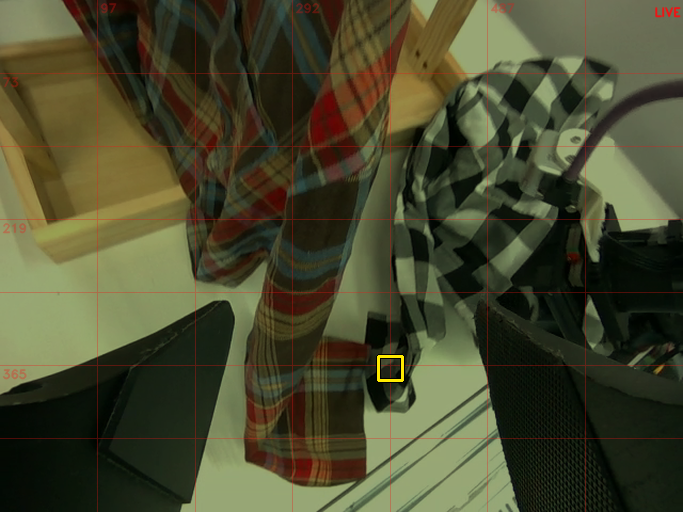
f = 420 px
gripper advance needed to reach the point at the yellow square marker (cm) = 9.4
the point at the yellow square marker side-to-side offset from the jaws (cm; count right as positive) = 3.9
